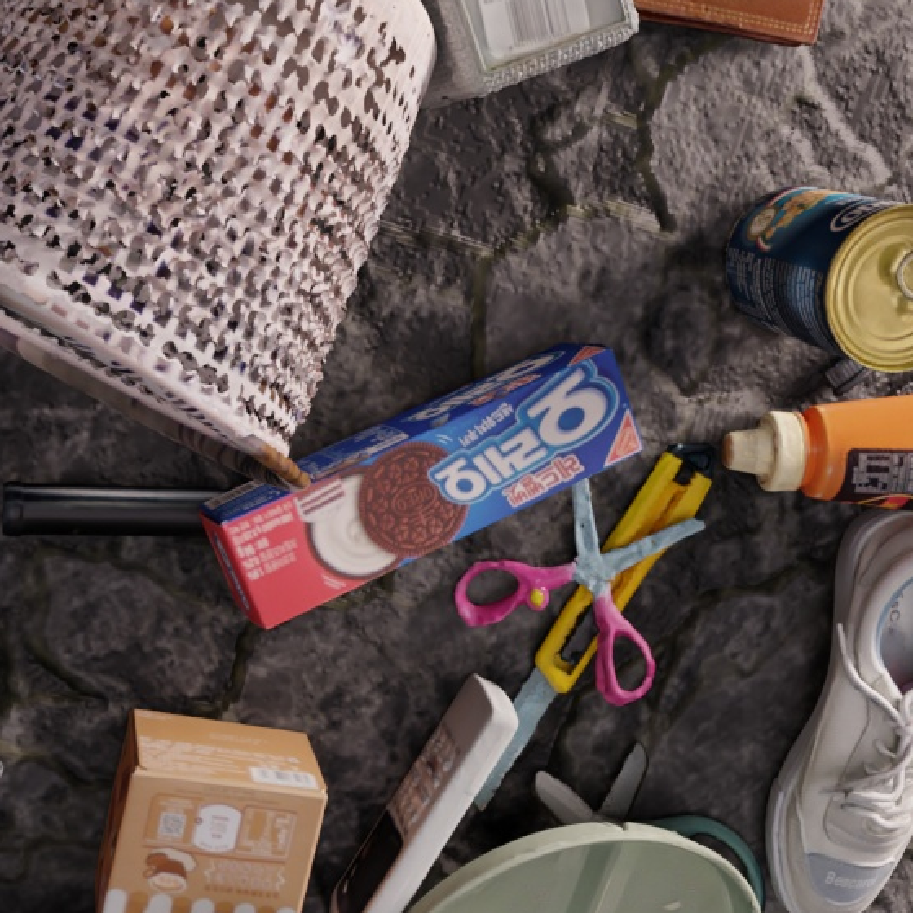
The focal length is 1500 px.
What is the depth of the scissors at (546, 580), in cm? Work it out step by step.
Edges: (454, 597), (656, 668)
Actual span across the view ≈ 10.9 cm
Span in the image = √((656 - 454)² + (668 - 597)²) = 214 px
Distance = focal length · actual span / span in the image = 1500 · 10.9 / 214 = 76.4 cm
